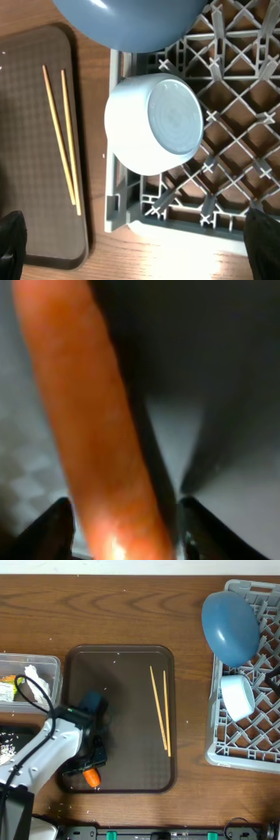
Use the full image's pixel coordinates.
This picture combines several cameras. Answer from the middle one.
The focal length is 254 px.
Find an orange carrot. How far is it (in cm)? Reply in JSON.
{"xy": [85, 413], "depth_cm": 6.8}
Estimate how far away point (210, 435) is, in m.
0.087
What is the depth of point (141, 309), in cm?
6.7
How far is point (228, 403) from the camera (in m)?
0.080
